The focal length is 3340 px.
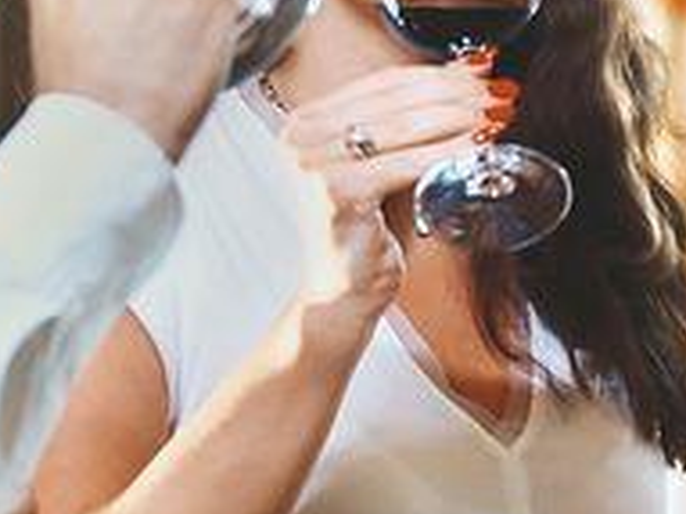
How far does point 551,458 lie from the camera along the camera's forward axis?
74.0 inches

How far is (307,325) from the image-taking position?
1707mm

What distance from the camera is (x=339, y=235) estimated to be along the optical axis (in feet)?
5.78

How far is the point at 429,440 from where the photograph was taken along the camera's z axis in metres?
1.83

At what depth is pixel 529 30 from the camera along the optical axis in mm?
2115

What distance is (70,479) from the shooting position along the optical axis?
1.71 metres

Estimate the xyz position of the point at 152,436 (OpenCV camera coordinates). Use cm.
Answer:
(-10, 9, 176)

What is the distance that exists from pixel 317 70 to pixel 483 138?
116mm

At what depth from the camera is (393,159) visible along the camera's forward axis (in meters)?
1.84

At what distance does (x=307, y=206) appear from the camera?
1813 millimetres

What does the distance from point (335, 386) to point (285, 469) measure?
0.05 metres

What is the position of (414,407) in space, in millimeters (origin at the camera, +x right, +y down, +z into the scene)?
(39, 83, 1829)

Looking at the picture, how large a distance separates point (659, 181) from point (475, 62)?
0.27 meters

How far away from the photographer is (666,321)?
2.04m

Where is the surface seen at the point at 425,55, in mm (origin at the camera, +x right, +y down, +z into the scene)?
(49, -119, 1971)

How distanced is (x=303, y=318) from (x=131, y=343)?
0.11 meters

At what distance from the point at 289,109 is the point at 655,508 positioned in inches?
12.4

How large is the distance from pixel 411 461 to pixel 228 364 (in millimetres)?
121
